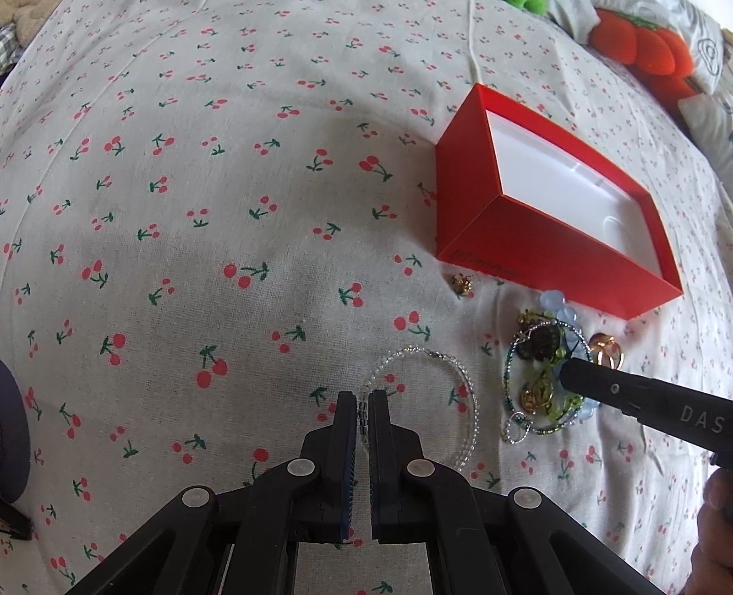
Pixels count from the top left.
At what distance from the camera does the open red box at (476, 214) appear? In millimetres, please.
139 mm
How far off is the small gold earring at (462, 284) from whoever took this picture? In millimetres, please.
167 mm
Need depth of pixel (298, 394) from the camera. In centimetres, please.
13.2 cm
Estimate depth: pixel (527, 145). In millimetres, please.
176 mm
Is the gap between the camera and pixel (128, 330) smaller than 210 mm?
yes
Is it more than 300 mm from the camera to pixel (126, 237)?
no
